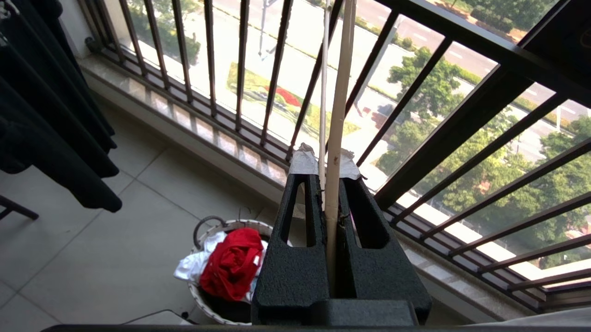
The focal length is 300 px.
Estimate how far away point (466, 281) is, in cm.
112.7
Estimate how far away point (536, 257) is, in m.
0.979
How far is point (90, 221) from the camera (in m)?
1.299
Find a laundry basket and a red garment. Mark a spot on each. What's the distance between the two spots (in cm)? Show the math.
Laundry basket: at (231, 225), depth ≈ 107.7 cm
Red garment: at (228, 273), depth ≈ 89.5 cm
Gap across the image ≈ 11.5 cm
Depth gap = 107.7 - 89.5 = 18.2 cm
Distance = √(gap across the image² + depth gap²) = √(11.5² + 18.2²) = 21.5 cm
